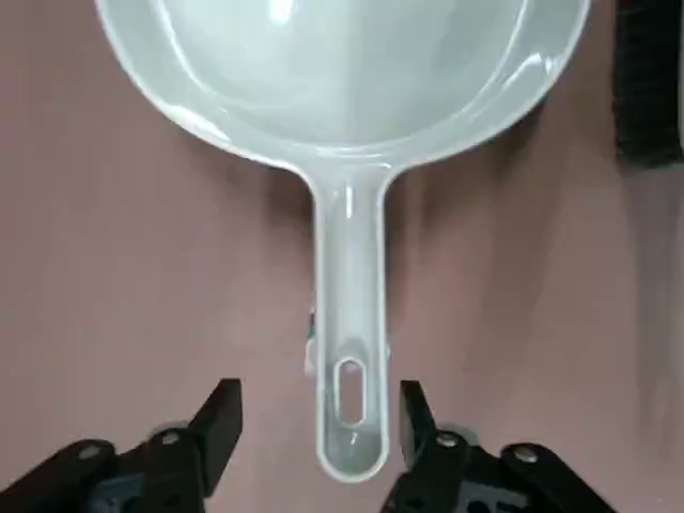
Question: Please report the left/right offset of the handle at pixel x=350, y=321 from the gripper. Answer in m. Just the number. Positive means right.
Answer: 0.010

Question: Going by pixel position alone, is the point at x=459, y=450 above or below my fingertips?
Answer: below

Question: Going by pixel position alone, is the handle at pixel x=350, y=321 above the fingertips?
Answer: yes

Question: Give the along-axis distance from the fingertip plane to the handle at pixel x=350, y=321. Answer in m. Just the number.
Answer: 0.014

